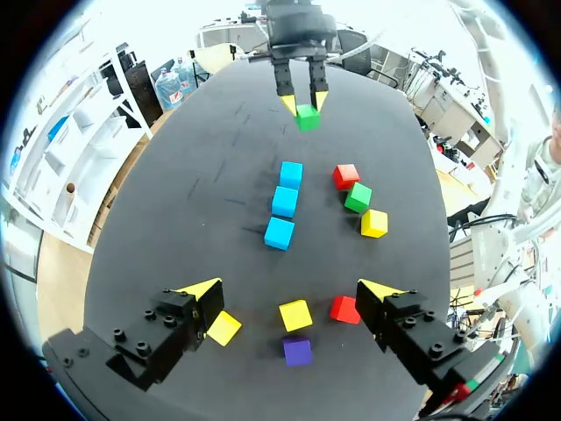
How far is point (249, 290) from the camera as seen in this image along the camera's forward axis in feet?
0.718

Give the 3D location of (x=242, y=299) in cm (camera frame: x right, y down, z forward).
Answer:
(-5.9, 10.8, 21.3)

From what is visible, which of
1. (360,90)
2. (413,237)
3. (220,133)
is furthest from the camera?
(360,90)

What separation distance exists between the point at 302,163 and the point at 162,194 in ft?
0.816

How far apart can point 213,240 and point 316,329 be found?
18.4 cm

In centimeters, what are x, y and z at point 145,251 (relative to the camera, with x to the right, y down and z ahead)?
(-22.2, 5.7, 21.9)

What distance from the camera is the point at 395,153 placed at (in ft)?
1.145

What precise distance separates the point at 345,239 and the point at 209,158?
264 millimetres

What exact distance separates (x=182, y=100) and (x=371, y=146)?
6.775 feet

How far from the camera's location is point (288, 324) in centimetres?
17.9

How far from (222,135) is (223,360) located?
0.377 meters

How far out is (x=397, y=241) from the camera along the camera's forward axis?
0.264 m

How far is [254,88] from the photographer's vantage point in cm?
40.5

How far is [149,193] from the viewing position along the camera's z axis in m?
0.258

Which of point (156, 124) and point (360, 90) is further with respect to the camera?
point (156, 124)

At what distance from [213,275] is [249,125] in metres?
0.285

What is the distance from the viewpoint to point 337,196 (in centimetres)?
28.6

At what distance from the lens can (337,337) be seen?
20.1 cm

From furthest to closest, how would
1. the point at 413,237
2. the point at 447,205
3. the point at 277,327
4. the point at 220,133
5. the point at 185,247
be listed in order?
the point at 447,205
the point at 220,133
the point at 413,237
the point at 185,247
the point at 277,327

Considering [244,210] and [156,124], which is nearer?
[244,210]

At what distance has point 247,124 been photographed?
33.7 cm

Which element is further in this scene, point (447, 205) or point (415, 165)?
point (447, 205)

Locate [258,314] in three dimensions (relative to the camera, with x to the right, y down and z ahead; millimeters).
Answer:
(-39, 126, 207)
